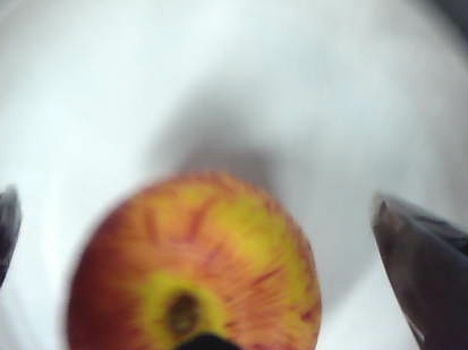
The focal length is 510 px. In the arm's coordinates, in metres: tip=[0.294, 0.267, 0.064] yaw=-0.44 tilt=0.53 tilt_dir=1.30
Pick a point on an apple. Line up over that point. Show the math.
Apple: pixel (196, 283)
Spot straight below the gripper: (198, 204)
Offset right in the picture ≈ 0.001 m
Offset up in the picture ≈ -0.016 m
Picture right, in the arm's axes = (cos(yaw), sin(yaw)) = (cos(-0.44), sin(-0.44)) = (0.905, -0.426)
Picture up, in the arm's axes = (-sin(yaw), cos(yaw)) = (0.426, 0.905)
Move = offset right × picture right + offset up × picture up = 0.001 × (0.905, -0.426) + (-0.016) × (0.426, 0.905) = (-0.006, -0.015) m
Goal = tip + move = (0.294, 0.267) + (-0.006, -0.015) = (0.288, 0.252) m
Distance to move = √((-0.006)² + (-0.015)²) = 0.016 m
Already lined up (within 0.02 m)? 0.016 < 0.02, so yes
